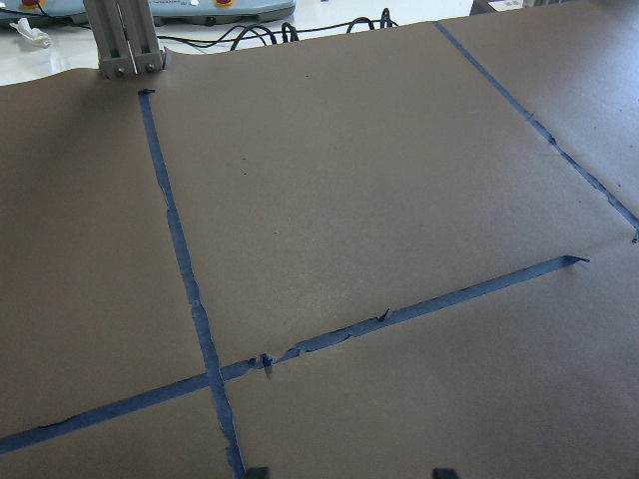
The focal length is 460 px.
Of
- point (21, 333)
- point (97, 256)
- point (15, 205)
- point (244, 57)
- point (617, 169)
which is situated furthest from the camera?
point (244, 57)

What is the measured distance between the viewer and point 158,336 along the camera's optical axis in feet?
1.102

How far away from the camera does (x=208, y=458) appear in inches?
11.29

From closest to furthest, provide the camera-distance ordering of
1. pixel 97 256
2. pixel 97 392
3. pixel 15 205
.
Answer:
pixel 97 392 → pixel 97 256 → pixel 15 205

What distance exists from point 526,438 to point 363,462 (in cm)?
11.0

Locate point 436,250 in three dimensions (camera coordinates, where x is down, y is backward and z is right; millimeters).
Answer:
(8, -399, 100)

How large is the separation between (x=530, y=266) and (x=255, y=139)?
288 millimetres

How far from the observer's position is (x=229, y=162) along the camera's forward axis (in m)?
0.453

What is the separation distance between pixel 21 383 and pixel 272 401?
0.551ft

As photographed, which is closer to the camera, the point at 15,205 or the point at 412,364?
the point at 412,364

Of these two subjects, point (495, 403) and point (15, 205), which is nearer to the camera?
point (495, 403)

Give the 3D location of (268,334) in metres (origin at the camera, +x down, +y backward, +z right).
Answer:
(0.068, -0.342, -0.038)

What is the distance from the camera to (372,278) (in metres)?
0.377

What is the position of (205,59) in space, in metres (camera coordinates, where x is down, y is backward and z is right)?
(-0.220, -0.559, -0.138)

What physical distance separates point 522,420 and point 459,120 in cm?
32.6

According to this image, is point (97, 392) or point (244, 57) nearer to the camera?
point (97, 392)

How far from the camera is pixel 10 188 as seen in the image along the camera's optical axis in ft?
1.368

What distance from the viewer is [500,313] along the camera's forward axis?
363mm

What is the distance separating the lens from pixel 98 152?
0.452m

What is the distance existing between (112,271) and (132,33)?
274 mm

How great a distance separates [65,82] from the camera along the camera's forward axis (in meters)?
0.518

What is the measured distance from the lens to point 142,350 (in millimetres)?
329

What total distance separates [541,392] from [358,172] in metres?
0.247
